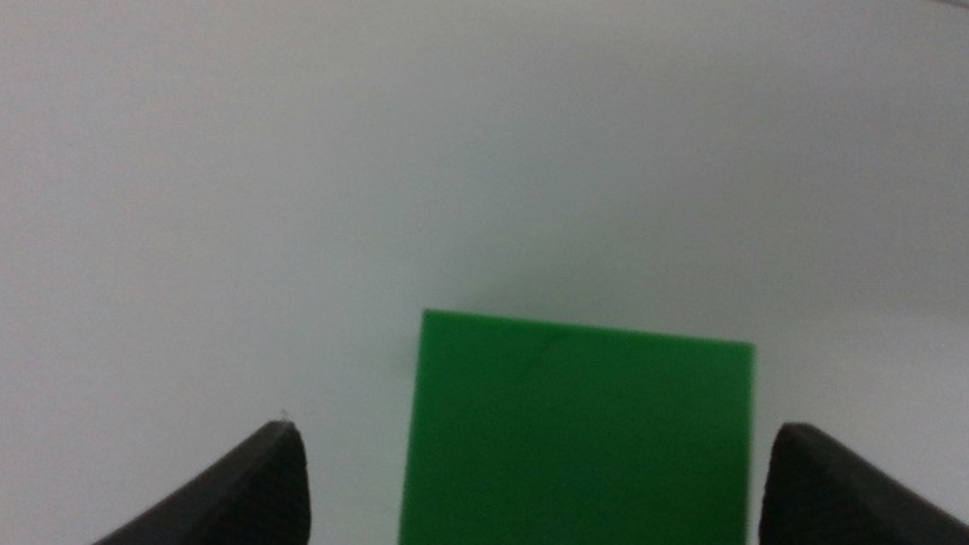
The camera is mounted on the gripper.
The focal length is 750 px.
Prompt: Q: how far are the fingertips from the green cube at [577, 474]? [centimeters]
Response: 0.7 cm.

